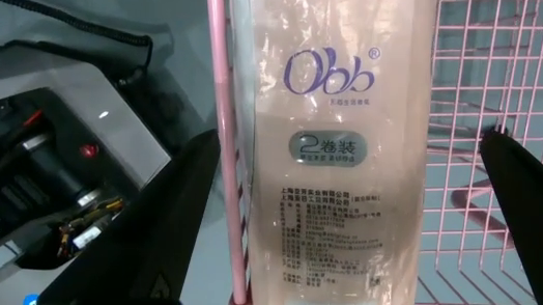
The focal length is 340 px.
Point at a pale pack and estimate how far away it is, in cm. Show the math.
Pixel: (335, 121)
Edge pixels: (247, 148), (426, 148)
Span in the image = 426 - 247 = 179 px
Physical span ≈ 7.0 cm
Distance = focal length * physical span / span in the image = 340 * 7.0 / 179 = 13.3 cm
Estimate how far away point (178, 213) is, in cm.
9.2
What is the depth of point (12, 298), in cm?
74.1
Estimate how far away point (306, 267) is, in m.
0.139
